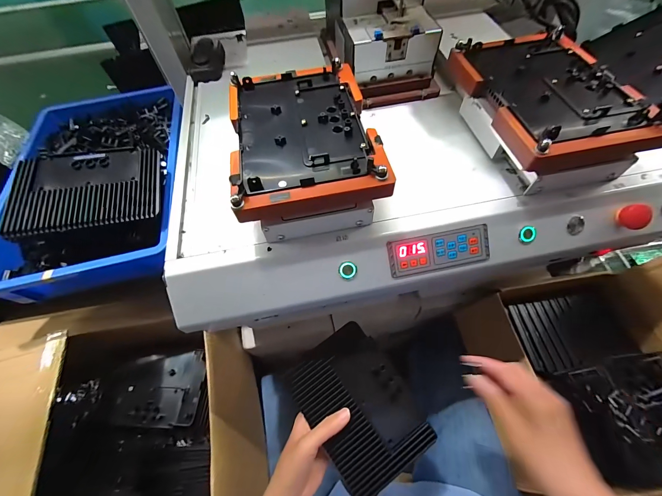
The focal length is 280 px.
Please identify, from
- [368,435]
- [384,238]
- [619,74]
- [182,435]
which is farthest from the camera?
[182,435]

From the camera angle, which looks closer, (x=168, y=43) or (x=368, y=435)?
(x=368, y=435)

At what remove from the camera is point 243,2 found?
1139 mm

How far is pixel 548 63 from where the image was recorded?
359 millimetres

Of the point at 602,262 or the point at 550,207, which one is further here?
the point at 602,262

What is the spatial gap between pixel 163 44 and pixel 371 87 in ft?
1.105

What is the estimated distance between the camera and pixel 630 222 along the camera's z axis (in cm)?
32.1

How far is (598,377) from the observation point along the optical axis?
43.4 centimetres

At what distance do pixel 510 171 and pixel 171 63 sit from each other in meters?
0.546

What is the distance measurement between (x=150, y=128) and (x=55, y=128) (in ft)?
0.641

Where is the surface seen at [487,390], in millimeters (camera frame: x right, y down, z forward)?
(174, 159, 318)

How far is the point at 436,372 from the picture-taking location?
605mm

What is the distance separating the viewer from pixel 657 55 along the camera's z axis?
41.0cm

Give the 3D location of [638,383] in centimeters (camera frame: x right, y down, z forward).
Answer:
(49.3, 21.8, 45.7)

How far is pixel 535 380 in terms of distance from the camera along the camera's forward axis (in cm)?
29.7

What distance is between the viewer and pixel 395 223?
331 mm

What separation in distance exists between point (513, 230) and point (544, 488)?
25.3 centimetres

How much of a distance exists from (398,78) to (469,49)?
96 mm

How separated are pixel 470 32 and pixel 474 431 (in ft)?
2.216

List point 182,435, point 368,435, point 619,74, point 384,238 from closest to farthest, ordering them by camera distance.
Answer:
point 384,238 → point 368,435 → point 619,74 → point 182,435

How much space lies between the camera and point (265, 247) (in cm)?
31.6

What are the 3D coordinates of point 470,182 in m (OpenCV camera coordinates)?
(0.171, -0.081, 0.351)

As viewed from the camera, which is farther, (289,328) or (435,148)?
(289,328)
